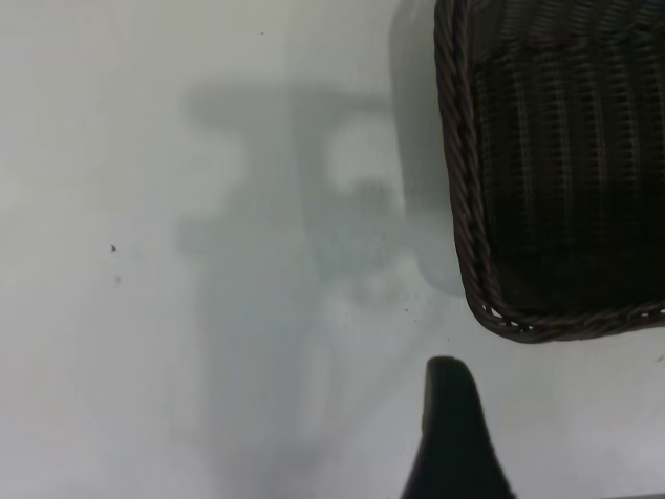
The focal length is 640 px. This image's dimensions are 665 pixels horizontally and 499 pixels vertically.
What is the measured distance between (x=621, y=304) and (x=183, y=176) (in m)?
0.271

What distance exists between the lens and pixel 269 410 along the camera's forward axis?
1.447ft

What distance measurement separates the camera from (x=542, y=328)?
330 millimetres

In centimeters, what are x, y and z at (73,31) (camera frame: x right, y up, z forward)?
(-15.8, 13.3, 40.0)

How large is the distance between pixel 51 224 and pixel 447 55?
266mm

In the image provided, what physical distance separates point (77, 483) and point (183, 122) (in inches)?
10.06

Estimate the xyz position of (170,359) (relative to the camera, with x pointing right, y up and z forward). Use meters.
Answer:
(-0.109, -0.074, 0.433)

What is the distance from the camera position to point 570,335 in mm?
332

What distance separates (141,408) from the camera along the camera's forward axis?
0.436m

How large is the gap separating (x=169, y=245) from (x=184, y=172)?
0.160 ft

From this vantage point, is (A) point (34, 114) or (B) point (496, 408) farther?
(B) point (496, 408)

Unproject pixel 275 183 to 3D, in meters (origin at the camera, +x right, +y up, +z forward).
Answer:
(-0.037, 0.043, 0.419)

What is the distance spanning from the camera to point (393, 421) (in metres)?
0.446

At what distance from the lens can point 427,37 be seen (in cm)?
41.1

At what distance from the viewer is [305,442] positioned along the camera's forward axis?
0.446 metres

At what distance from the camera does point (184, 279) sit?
425 millimetres

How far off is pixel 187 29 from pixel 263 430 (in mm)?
267

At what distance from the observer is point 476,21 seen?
14.27 inches

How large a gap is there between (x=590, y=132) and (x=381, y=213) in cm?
14.3
